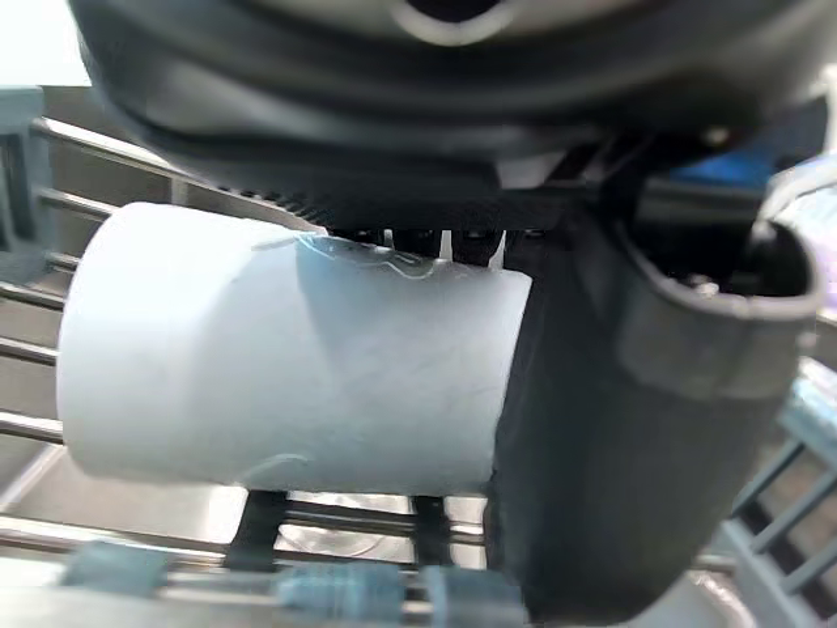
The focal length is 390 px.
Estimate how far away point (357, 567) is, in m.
0.069
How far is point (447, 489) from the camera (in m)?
0.085
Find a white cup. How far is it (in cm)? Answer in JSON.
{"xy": [275, 352], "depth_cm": 7.4}
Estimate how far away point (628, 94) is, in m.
0.041
